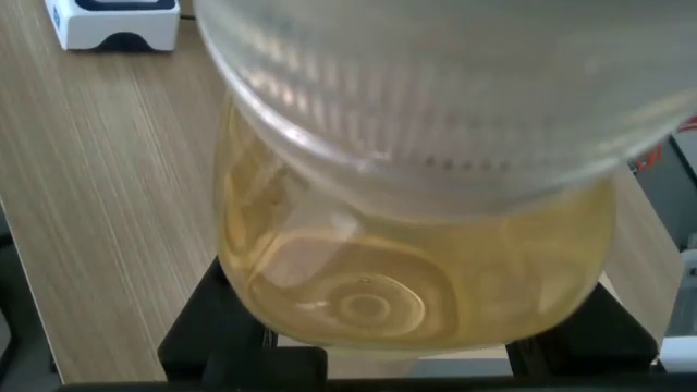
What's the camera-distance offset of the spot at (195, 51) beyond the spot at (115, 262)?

132mm.

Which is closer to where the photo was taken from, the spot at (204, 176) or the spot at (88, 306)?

The spot at (88, 306).

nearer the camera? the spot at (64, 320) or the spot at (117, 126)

The spot at (64, 320).

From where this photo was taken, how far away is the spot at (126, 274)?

310mm.

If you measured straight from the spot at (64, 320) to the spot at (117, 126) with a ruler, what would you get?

184mm.

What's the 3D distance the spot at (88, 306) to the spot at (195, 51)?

311mm.

